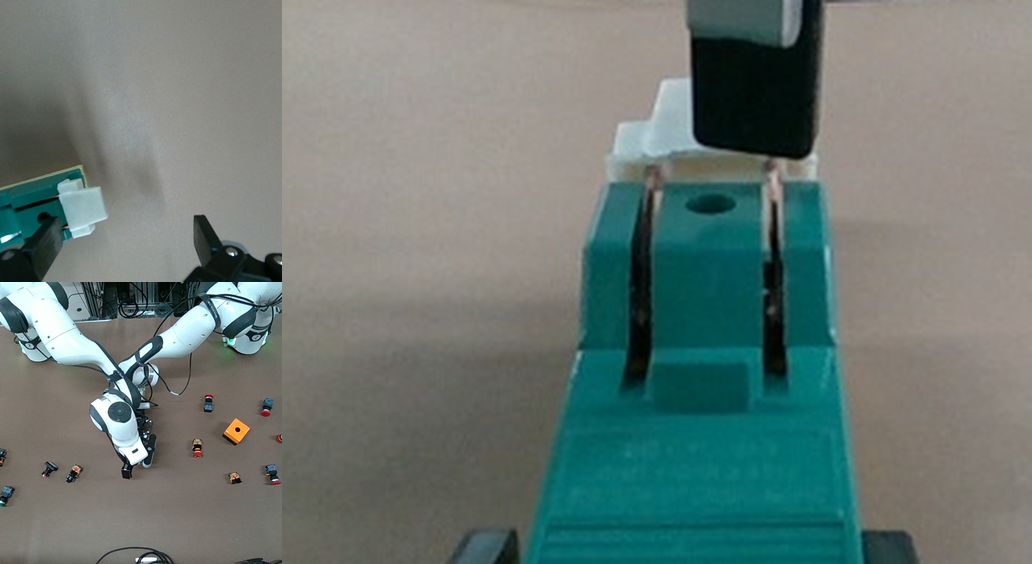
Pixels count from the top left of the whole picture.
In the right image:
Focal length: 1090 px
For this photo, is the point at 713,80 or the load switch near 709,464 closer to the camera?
load switch near 709,464
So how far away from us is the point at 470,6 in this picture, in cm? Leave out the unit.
52.0
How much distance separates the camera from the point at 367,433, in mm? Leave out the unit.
219
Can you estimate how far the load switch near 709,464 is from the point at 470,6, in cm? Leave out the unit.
41.2
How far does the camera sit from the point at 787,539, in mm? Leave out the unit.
138
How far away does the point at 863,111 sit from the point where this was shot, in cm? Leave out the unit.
37.2
